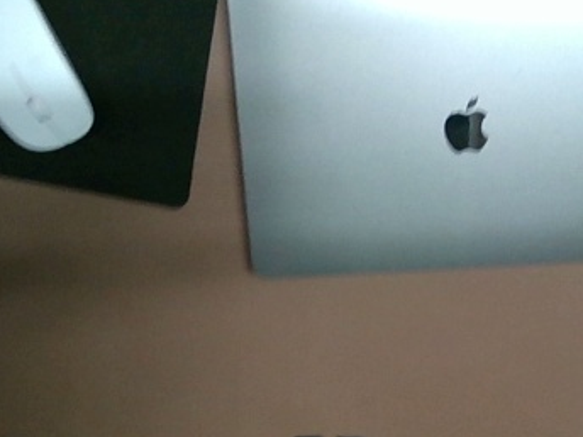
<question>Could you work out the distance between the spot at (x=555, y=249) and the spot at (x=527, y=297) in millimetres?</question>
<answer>~43 mm.</answer>
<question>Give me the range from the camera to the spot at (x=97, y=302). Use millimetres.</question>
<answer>~493 mm.</answer>
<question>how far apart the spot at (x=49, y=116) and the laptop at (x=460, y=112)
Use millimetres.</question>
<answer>~265 mm.</answer>
